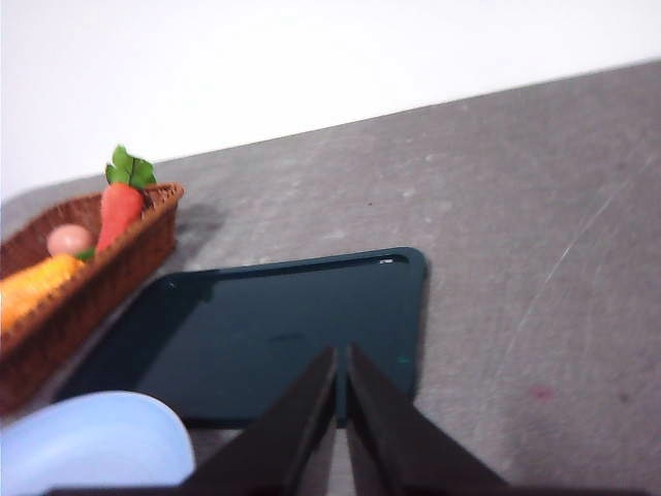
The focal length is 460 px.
**Question:** Give me the side offset to the brown wicker basket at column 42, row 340, measured from the fingertips.
**Answer:** Left: 0.226 m.

**Question:** Along the approach direction, how far is the brown wicker basket past the fingertips?
**Answer:** 0.203 m.

**Question:** What forward distance along the approach axis separates the fingertips from the black tray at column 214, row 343?
**Answer:** 0.194 m.

